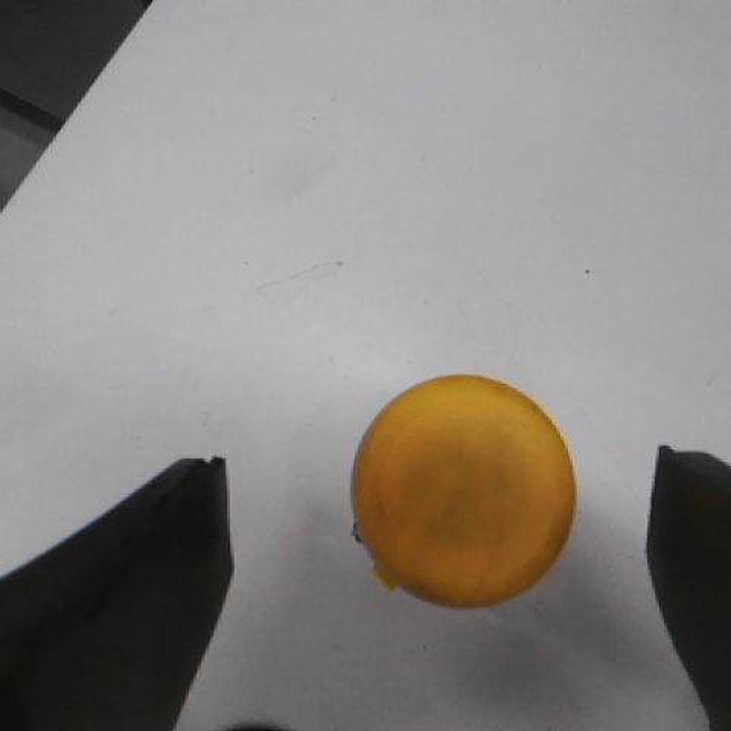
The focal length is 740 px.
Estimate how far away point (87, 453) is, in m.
0.20
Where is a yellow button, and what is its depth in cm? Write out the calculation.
Pixel: (462, 471)
Edge pixels: (463, 376), (463, 606)
Size in the image = 606 − 376 = 230 px
Physical size ≈ 3.8 cm
Depth = focal length × physical size / size in the image = 740 × 3.8 / 230 = 12.2 cm
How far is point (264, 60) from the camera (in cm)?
23.0
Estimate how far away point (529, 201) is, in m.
0.22
